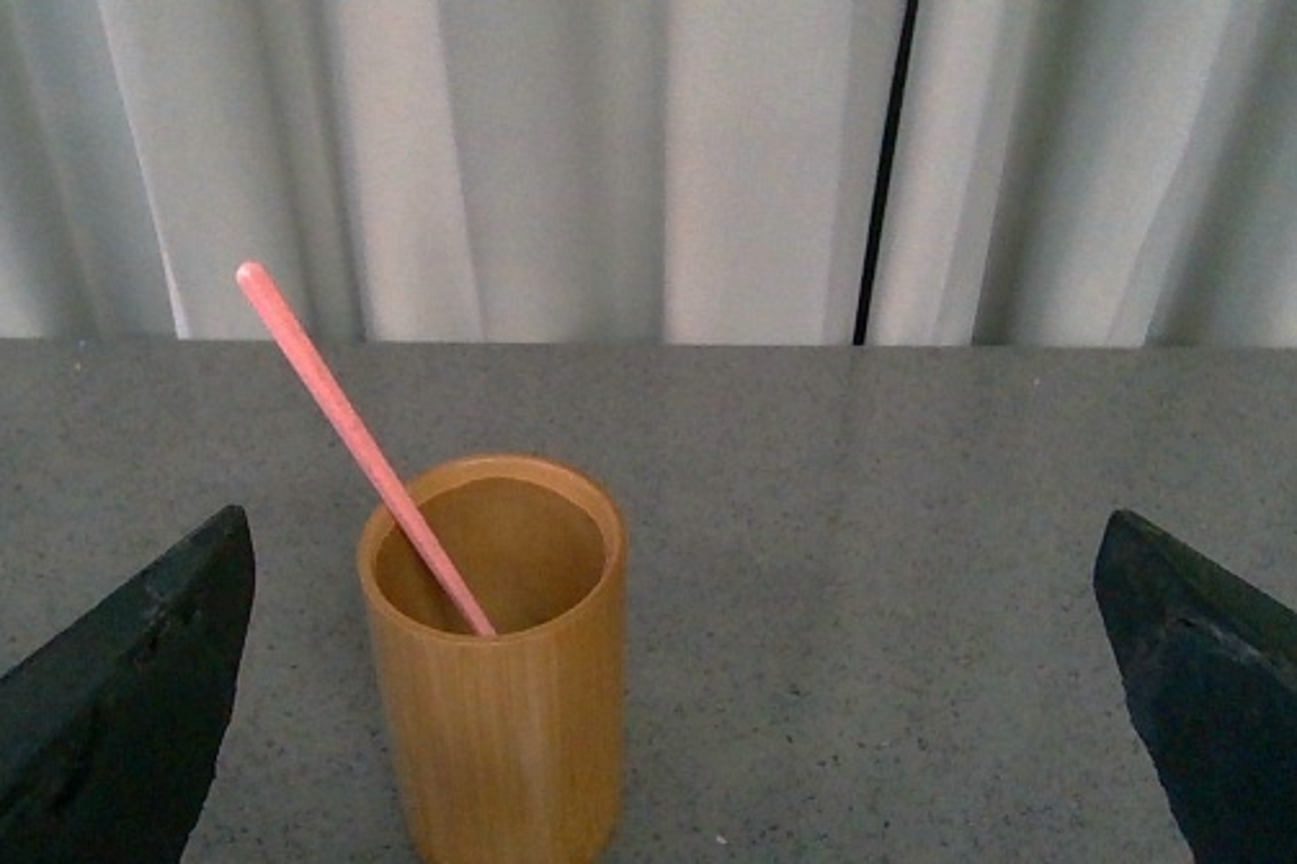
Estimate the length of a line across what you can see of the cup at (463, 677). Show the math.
Physical size ≈ 7.4 cm
Edges: (377, 677), (622, 677)
Size in pixels = 622 - 377 = 245 px
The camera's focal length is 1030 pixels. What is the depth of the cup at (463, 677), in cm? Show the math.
Distance from the camera = focal length * physical size / size in pixels = 1030 * 7.4 / 245 = 31.1 cm
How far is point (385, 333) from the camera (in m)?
0.663
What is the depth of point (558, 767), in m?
0.309
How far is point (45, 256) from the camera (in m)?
0.667
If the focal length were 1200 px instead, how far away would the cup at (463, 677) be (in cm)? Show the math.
Distance from the camera = focal length * physical size / size in pixels = 1200 * 7.4 / 245 = 36.2 cm
